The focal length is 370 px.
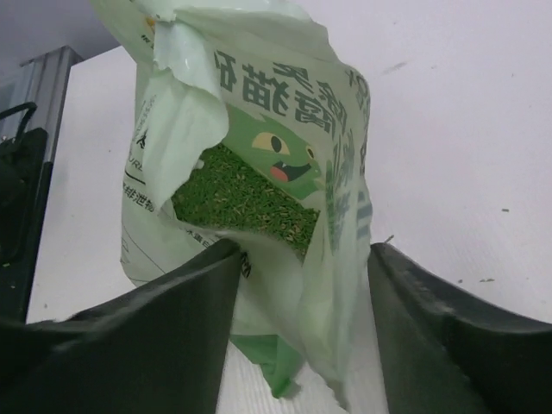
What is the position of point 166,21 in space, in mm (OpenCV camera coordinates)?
(-33, -57, 116)

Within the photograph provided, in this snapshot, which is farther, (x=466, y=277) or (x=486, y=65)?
(x=486, y=65)

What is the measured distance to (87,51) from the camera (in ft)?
2.114

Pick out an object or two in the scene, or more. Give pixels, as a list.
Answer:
- bag (325, 112)

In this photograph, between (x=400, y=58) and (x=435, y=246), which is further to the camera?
(x=400, y=58)

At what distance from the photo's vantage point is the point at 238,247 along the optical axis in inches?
5.72

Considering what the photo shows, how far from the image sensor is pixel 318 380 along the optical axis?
261mm

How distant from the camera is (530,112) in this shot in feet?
1.018

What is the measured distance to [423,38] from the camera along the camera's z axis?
1.306 feet

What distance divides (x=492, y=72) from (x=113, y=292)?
42.1cm

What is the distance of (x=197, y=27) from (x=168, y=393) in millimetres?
100

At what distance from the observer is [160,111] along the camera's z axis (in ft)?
0.381

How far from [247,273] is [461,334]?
4.33 inches

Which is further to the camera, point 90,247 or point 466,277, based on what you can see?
point 90,247

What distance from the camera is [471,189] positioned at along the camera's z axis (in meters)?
0.294

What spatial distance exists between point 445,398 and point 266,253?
0.102 metres

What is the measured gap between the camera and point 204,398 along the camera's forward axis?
0.326 feet

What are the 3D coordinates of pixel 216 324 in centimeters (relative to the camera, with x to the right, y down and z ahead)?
(-1.7, 3.4, 11.1)
